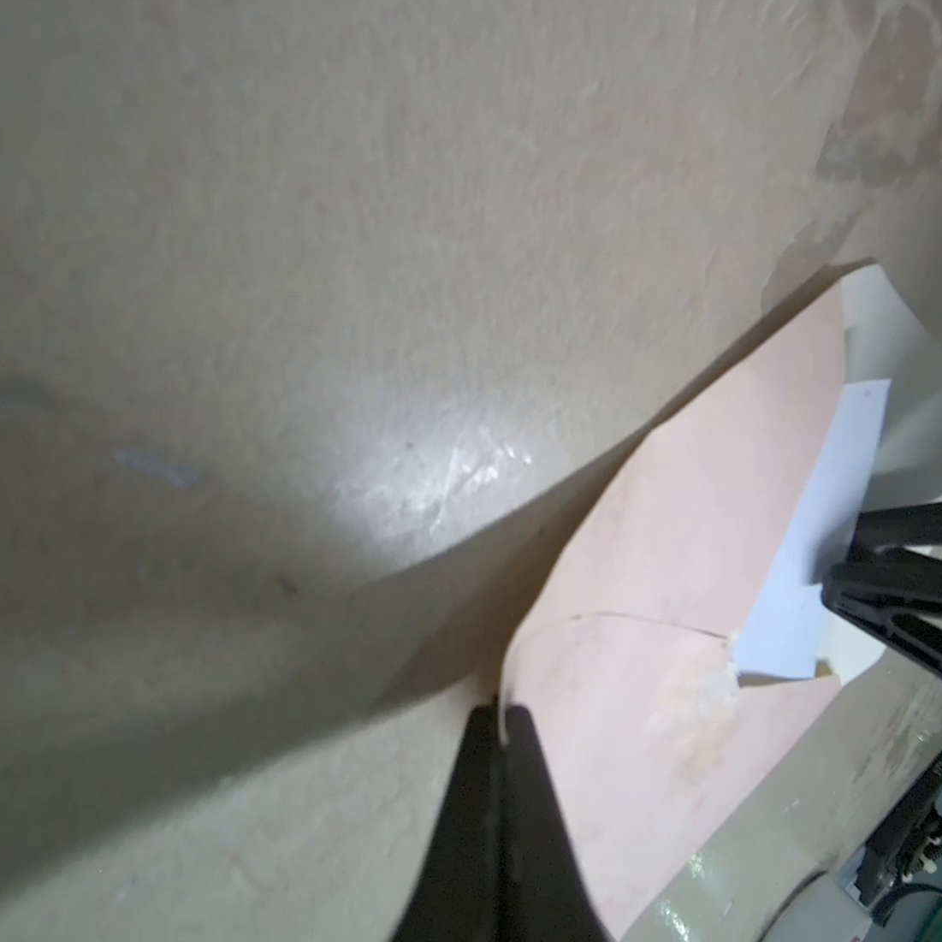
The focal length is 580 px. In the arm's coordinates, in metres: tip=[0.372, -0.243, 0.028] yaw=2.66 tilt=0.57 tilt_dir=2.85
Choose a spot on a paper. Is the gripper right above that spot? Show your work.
Paper: at (782, 636)
Where the gripper would land: (459, 691)
Offset right in the image ≈ 0.101 m
Offset up in the image ≈ -0.033 m (measured parallel to the ground, though from here the point appears above the landing spot)
Image right, in the arm's axes = (cos(yaw), sin(yaw)) = (cos(2.66), sin(2.66)) = (-0.886, 0.463)
Image up, in the arm's axes = (-sin(yaw), cos(yaw)) = (-0.463, -0.886)
Move = offset right * image right + offset up * image up = 0.101 * (-0.886, 0.463) + (-0.033) * (-0.463, -0.886) = (-0.074, 0.076) m
Target = tip + move = (0.372, -0.243) + (-0.074, 0.076) = (0.298, -0.167) m
Length of the move = sqrt((-0.074)^2 + 0.076^2) = 0.106 m
Lined up (within 0.02 m)? 0.106 >= 0.02, so no
